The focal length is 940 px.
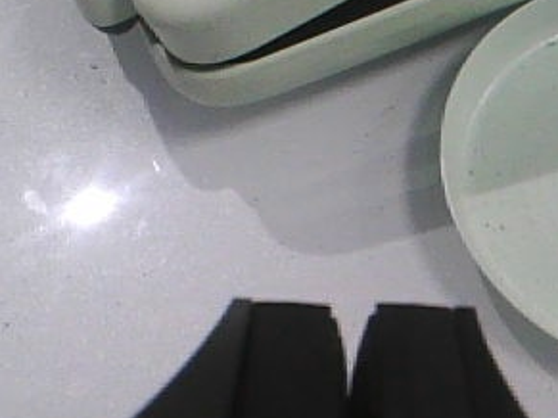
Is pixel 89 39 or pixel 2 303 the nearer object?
pixel 2 303

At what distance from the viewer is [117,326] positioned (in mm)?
381

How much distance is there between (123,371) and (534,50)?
0.220 meters

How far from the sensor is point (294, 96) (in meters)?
0.419

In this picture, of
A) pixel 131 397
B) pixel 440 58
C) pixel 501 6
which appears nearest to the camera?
pixel 131 397

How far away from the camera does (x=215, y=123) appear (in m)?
0.417

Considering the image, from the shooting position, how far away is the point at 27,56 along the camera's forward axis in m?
0.443

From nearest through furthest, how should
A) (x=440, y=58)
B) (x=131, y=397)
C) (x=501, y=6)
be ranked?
(x=131, y=397)
(x=501, y=6)
(x=440, y=58)

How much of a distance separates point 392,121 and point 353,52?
0.146 ft

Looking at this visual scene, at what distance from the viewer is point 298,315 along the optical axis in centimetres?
11.2

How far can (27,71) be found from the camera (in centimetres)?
43.9

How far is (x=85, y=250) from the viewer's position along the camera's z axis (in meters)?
0.396

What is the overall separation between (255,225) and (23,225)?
0.317 ft

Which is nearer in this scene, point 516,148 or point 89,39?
point 516,148

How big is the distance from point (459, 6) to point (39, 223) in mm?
196

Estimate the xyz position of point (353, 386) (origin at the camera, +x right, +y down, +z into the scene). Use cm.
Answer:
(0.9, 2.0, 10.7)

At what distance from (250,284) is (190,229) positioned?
0.036 metres

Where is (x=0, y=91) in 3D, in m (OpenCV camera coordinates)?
(-0.125, -0.054, 0.435)

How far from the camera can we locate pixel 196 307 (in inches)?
15.01

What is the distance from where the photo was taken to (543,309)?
0.357 metres

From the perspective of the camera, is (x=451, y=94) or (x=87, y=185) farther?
(x=87, y=185)

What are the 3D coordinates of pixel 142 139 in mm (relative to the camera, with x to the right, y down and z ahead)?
(-59, -31, 418)

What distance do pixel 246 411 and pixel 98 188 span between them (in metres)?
0.325
